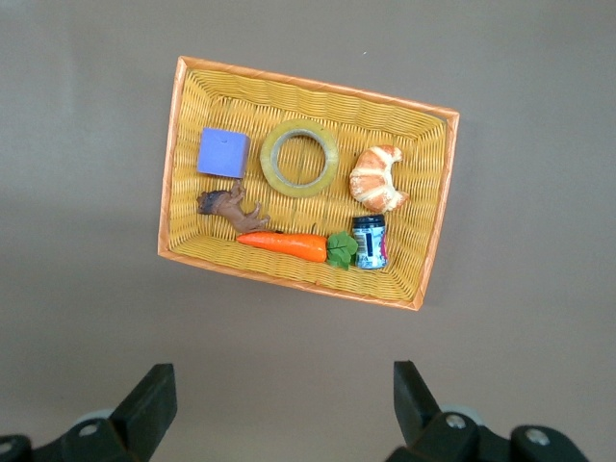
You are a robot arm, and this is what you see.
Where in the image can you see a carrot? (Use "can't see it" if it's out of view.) (287,244)
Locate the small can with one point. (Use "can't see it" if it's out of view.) (371,241)
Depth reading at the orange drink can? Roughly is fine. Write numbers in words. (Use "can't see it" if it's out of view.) can't see it
